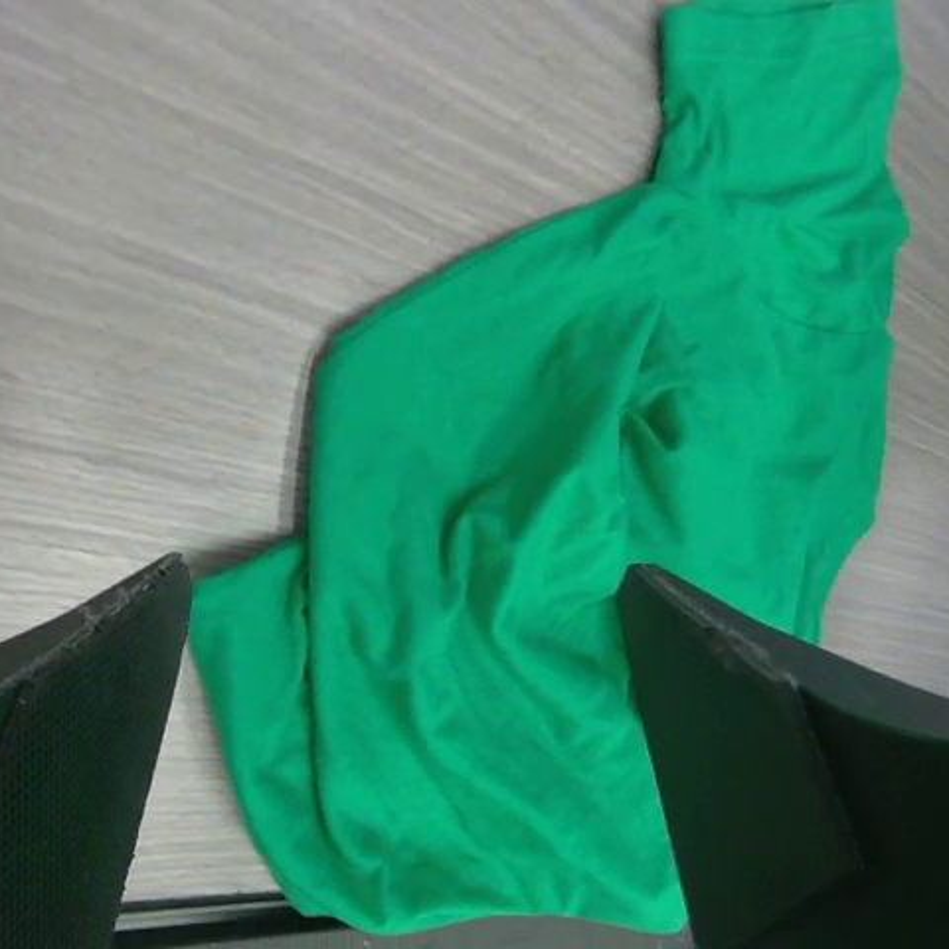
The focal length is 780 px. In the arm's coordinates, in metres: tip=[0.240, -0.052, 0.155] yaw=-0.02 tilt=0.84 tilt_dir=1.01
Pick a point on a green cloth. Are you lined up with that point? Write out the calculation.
Green cloth: pixel (645, 380)
Spot straight below the gripper: (211, 467)
Offset right in the image ≈ 0.189 m
Offset up in the image ≈ 0.025 m
Image right, in the arm's axes = (cos(yaw), sin(yaw)) = (cos(-0.02), sin(-0.02)) = (1.000, -0.020)
Image up, in the arm's axes = (-sin(yaw), cos(yaw)) = (0.020, 1.000)
Move = offset right * image right + offset up * image up = 0.189 * (1.000, -0.020) + 0.025 * (0.020, 1.000) = (0.190, 0.021) m
New position = tip + move = (0.240, -0.052) + (0.190, 0.021) = (0.430, -0.031) m
Length of the move = sqrt(0.190^2 + 0.021^2) = 0.191 m
Lined up (within 0.02 m)? 0.191 >= 0.02, so no
